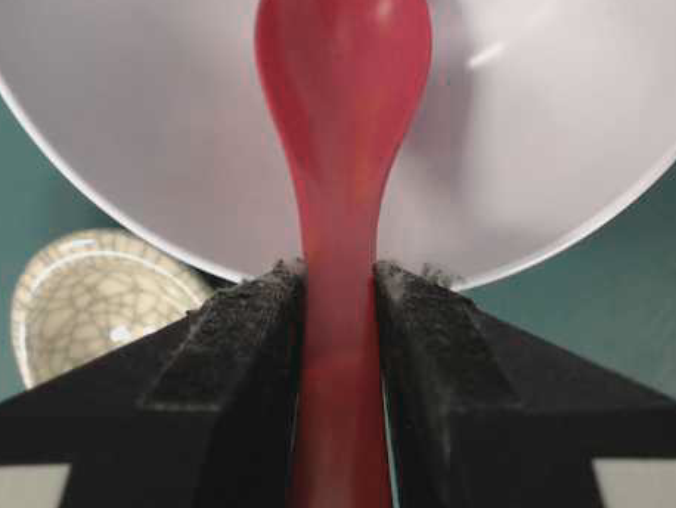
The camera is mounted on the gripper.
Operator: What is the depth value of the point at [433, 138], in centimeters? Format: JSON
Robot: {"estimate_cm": 20.9}
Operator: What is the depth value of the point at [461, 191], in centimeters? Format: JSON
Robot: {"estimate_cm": 20.0}
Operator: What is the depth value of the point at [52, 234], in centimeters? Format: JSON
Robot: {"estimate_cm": 27.5}
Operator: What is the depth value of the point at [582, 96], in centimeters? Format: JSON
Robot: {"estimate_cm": 19.2}
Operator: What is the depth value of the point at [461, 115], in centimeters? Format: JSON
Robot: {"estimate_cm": 20.8}
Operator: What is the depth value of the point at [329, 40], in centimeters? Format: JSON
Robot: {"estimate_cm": 18.2}
